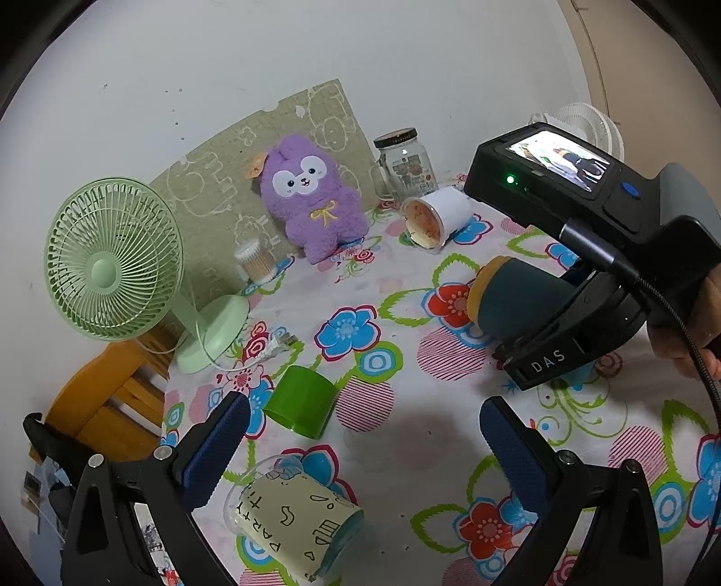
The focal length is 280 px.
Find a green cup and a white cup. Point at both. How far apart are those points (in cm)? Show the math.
Green cup: pixel (302, 401), depth ~ 20.5 cm
White cup: pixel (433, 217), depth ~ 32.2 cm
Gap in the image plane ~ 23.2 cm
Depth gap = 32.2 - 20.5 = 11.7 cm
Straight-line distance = sqrt(gap in the image plane**2 + depth gap**2) = sqrt(23.2**2 + 11.7**2) = 26.0 cm
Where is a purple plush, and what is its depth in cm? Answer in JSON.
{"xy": [316, 199], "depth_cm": 39.9}
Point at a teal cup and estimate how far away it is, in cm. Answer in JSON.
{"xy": [518, 302], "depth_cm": 16.8}
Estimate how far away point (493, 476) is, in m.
0.14
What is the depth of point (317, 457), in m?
0.21
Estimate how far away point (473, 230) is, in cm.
34.7
